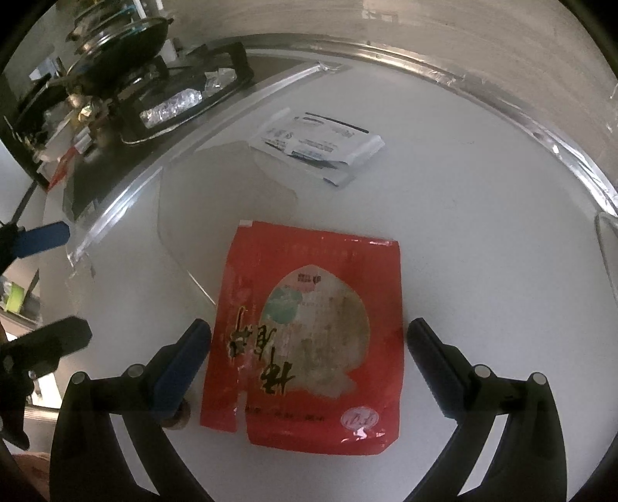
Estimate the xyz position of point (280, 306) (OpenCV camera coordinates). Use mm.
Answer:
(-13, 26, 115)

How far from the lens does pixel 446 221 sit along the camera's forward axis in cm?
13.7

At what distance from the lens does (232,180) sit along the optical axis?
170 millimetres

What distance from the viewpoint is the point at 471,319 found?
107mm

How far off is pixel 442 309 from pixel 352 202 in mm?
85

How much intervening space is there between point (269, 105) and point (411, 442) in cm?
30.7

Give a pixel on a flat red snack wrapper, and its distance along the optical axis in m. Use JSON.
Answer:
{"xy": [309, 332], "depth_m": 0.109}

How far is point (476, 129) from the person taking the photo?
182 millimetres

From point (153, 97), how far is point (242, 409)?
0.374 metres

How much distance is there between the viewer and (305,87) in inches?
9.27

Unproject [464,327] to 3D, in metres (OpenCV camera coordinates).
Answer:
(0.086, 0.040, 0.106)

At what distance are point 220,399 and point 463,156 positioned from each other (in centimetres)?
24.9

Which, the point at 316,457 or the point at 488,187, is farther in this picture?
the point at 488,187

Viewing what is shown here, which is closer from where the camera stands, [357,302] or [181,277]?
[357,302]

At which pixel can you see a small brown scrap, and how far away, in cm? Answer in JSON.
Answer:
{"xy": [180, 419], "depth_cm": 9.3}

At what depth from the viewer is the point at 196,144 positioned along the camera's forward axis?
0.666 feet

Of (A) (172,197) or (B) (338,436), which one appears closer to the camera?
(B) (338,436)

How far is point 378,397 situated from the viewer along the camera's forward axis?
0.304 ft

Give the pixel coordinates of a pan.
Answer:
(116, 58)

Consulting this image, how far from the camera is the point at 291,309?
114mm

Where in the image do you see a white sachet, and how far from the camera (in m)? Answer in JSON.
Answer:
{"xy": [321, 143], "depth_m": 0.173}

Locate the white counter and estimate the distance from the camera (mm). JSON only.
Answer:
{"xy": [483, 239], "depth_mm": 128}
